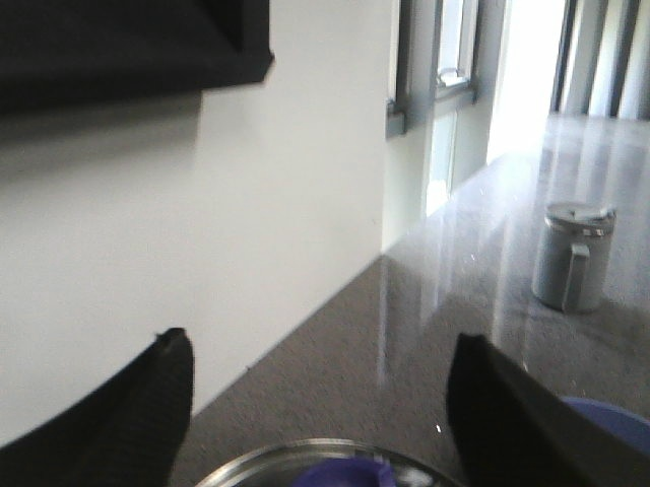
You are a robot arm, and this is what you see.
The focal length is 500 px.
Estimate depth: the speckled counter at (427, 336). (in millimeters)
608 mm
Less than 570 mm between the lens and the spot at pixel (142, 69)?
Yep
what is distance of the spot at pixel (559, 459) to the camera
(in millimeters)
67 mm
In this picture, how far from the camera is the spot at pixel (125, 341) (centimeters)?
39 cm
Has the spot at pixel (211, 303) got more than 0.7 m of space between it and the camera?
Nope
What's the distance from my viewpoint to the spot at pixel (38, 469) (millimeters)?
60 mm
